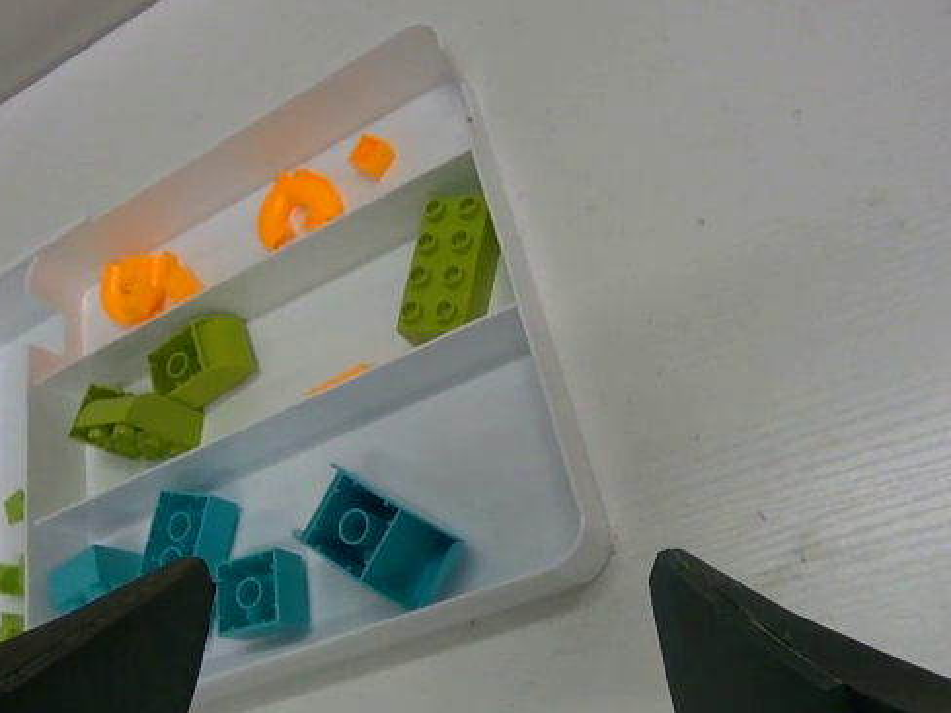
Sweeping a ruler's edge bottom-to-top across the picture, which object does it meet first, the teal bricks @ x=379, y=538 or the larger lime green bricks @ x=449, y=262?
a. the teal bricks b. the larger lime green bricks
a

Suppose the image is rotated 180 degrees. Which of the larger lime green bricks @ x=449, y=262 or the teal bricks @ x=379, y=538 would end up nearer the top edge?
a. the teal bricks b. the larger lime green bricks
a

